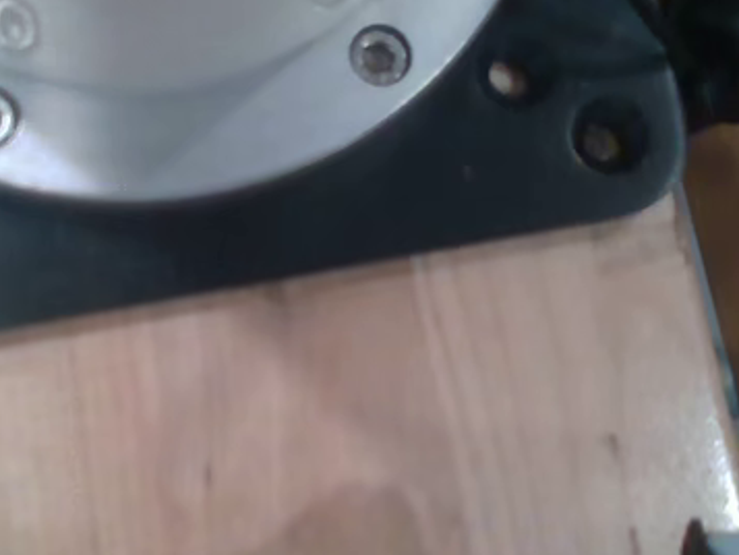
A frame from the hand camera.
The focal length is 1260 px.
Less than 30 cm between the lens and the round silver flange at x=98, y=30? yes
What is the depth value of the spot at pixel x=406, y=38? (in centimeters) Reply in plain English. The spot at pixel x=406, y=38 appears at a camera distance of 15.8 cm.
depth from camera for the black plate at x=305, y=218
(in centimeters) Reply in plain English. Measured from the camera, the black plate at x=305, y=218 is 16.7 cm away.
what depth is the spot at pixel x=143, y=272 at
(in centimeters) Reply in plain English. Seen from the camera, the spot at pixel x=143, y=272 lies at a depth of 16.4 cm.
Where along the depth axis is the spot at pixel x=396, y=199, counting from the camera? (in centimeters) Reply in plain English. The depth of the spot at pixel x=396, y=199 is 17.3 cm.
